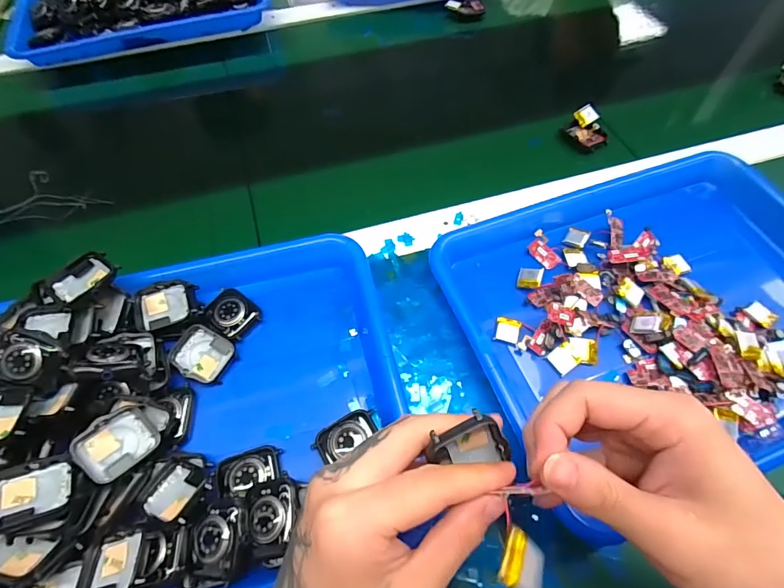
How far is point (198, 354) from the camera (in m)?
0.319
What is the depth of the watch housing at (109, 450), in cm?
27.0
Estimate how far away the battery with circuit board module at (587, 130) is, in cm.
46.0
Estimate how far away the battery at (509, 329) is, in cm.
33.3
